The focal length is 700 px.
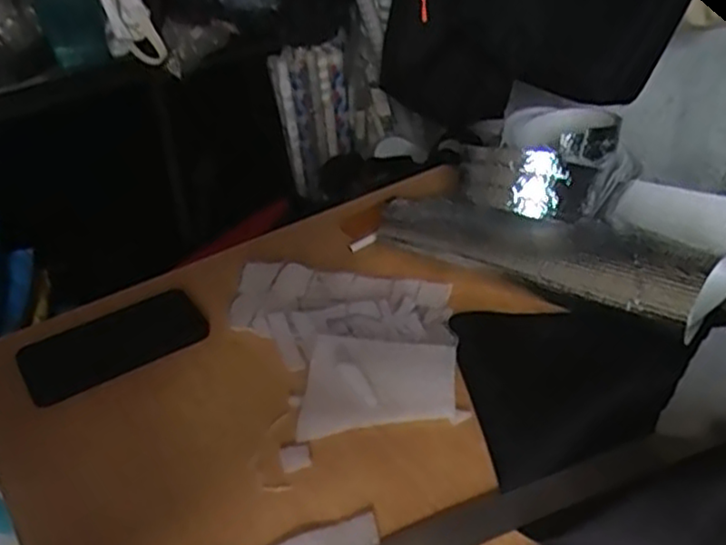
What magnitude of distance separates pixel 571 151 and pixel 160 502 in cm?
45.8

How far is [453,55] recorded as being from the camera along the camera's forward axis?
122.0 centimetres

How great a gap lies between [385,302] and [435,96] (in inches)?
31.30

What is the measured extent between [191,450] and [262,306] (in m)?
0.17

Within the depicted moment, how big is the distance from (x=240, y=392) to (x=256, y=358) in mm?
39

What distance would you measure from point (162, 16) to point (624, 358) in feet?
3.88

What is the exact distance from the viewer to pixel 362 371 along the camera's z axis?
0.56m

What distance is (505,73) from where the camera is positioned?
1.14m

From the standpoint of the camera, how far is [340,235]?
2.458 ft

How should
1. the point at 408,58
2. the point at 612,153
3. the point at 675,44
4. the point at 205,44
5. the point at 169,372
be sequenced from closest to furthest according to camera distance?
the point at 169,372, the point at 612,153, the point at 675,44, the point at 408,58, the point at 205,44

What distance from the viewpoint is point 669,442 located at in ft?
1.62

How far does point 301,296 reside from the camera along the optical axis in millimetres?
663

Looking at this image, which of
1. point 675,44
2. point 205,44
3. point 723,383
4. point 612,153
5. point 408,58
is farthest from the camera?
point 205,44

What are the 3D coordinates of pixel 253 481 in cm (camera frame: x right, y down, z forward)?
(-7.8, 14.9, 49.9)

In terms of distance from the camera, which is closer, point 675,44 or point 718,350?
point 718,350

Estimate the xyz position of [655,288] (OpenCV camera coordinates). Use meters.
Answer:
(0.230, 0.013, 0.552)

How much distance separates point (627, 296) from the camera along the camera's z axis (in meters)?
0.56

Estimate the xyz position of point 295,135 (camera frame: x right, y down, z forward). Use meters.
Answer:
(-0.163, -0.329, 1.683)

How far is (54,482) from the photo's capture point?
0.50 m

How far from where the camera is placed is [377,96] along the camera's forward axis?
1560mm

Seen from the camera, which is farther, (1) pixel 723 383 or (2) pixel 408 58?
(2) pixel 408 58

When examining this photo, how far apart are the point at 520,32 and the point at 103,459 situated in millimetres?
880

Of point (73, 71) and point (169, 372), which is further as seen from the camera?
point (73, 71)
